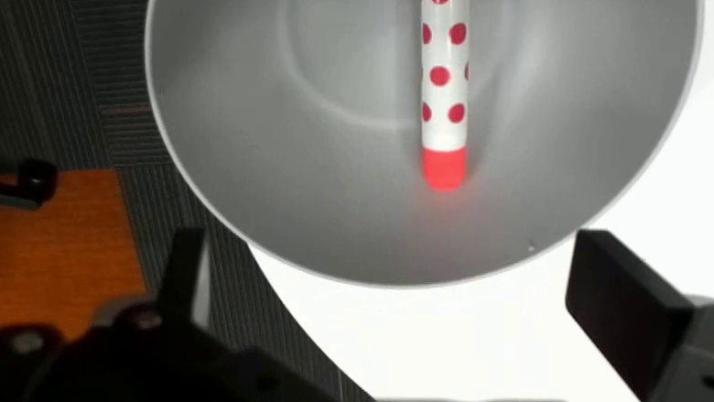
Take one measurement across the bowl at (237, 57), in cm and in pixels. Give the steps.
Physical size ≈ 17.6 cm
Edge pixels: (146, 66), (695, 66)
Size in the image = 695 − 146 = 549 px
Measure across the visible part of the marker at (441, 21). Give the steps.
Physical size ≈ 1.8 cm
Edge pixels: (420, 21), (468, 21)
Size in the image = 468 − 420 = 48 px
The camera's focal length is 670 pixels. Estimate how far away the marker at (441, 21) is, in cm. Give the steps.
Depth = focal length × physical size ÷ size in the image = 670 × 1.8 ÷ 48 = 25.1 cm
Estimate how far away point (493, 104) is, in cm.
27.9
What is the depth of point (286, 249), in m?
0.258
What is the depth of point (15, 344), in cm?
10.5
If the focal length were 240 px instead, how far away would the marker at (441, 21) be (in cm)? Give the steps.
Depth = focal length × physical size ÷ size in the image = 240 × 1.8 ÷ 48 = 9.0 cm
